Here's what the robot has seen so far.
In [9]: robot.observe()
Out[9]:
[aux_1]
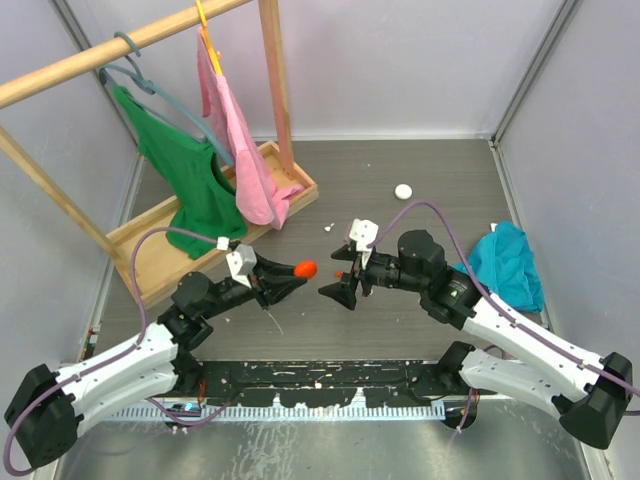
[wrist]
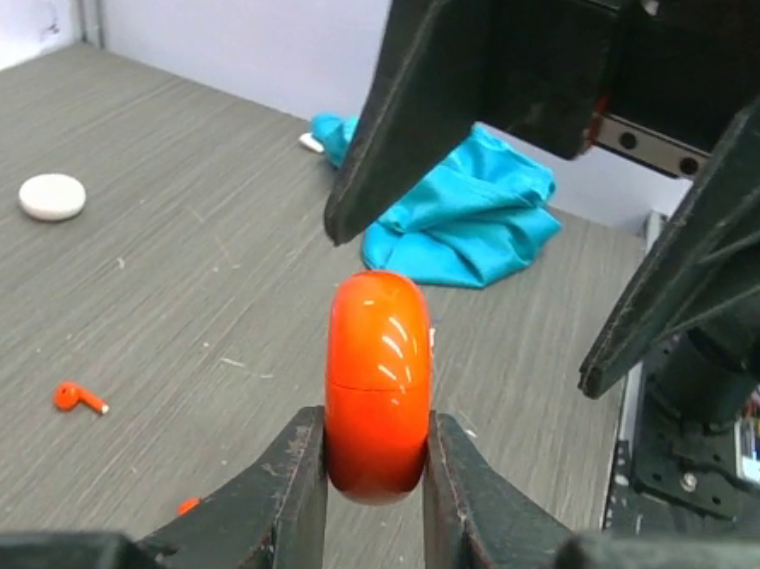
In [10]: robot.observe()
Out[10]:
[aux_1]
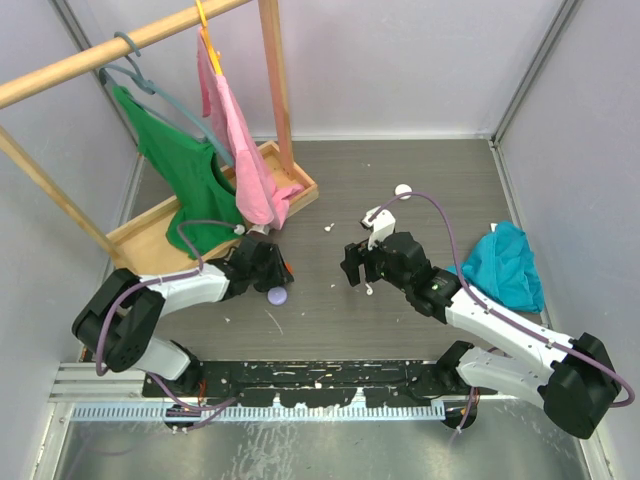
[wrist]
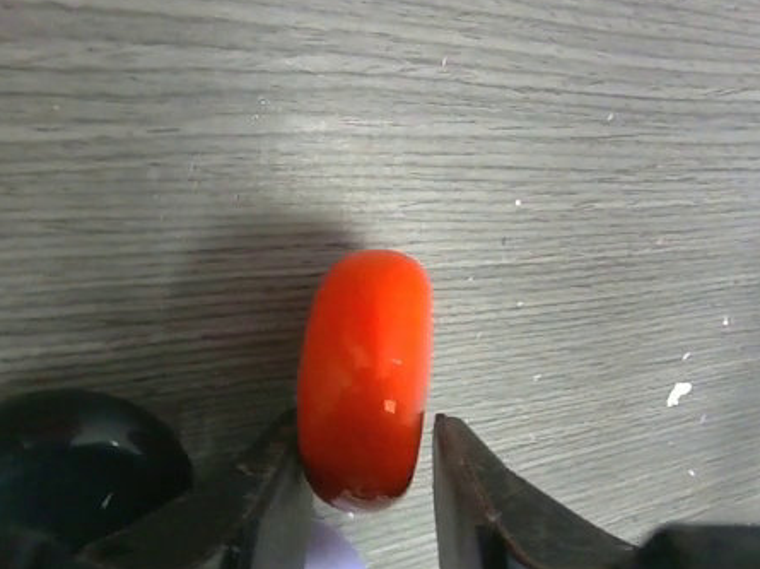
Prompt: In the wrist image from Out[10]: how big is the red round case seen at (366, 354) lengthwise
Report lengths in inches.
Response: I'd say 1.8 in.

